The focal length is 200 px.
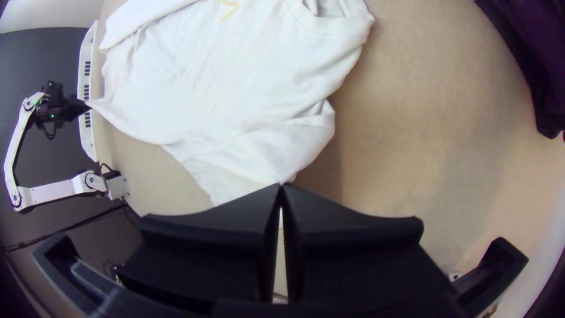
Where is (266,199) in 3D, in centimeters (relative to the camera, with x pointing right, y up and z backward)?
(-0.6, -2.5, -7.5)

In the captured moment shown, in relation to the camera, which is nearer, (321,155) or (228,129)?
(321,155)

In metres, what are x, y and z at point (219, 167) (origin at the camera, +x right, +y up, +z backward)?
(-0.076, -0.039, -0.230)

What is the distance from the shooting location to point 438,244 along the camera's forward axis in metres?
0.151

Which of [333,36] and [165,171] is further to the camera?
[165,171]

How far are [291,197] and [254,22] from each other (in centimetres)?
19.1

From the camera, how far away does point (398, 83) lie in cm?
15.3

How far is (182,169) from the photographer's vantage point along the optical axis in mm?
279

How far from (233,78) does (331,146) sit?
5.05 inches

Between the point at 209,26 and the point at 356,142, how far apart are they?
8.62 inches

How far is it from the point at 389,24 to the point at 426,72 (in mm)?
54

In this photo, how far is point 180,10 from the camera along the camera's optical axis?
0.235 meters

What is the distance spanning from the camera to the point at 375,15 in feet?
0.483

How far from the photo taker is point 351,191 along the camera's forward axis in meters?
0.186

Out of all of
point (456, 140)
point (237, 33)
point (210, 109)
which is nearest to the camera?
point (456, 140)

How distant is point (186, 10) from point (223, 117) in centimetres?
17.8

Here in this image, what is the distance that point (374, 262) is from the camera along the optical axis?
0.113ft

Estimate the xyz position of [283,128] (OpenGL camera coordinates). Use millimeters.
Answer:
(1, 6, -188)

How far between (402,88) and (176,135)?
286mm

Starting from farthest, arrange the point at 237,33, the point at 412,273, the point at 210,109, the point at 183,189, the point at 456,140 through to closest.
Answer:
the point at 183,189, the point at 210,109, the point at 237,33, the point at 456,140, the point at 412,273

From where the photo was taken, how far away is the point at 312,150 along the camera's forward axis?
17.3cm

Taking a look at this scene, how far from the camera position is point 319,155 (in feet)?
0.631
